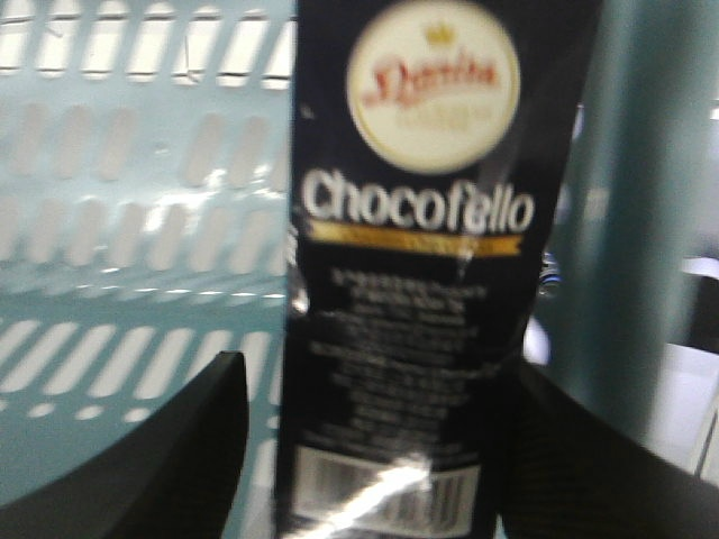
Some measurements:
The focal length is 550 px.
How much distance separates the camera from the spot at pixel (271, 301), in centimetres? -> The spot at pixel (271, 301) sits about 25.5 centimetres away.
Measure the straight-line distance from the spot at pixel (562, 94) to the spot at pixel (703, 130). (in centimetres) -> Roughly 3.8 centimetres.
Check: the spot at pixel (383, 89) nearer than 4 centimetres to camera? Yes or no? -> no
